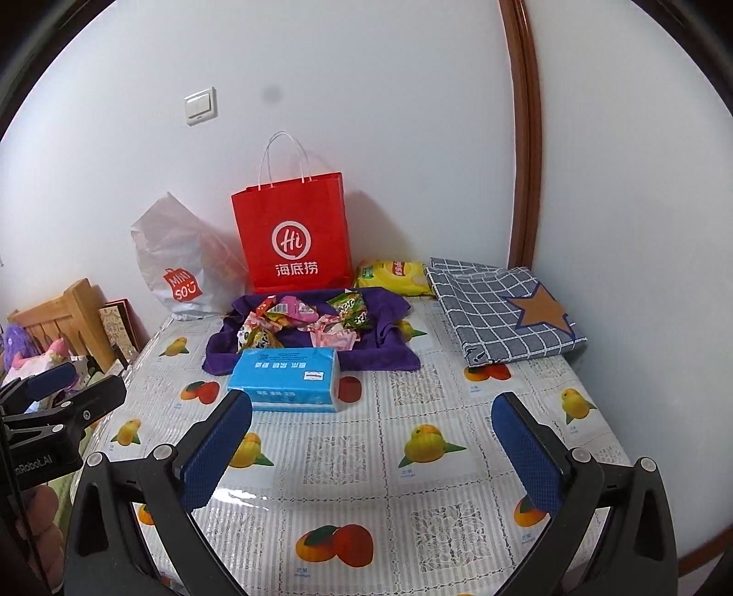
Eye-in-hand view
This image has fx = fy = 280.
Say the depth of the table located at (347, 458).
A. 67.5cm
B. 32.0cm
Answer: B
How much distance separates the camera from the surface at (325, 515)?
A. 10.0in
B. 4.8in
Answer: A
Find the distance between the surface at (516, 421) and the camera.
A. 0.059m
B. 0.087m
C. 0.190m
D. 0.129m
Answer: B
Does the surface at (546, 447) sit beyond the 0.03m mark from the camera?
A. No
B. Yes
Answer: B
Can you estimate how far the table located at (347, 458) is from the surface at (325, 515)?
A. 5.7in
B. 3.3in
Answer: B
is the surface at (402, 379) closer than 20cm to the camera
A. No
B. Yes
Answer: A
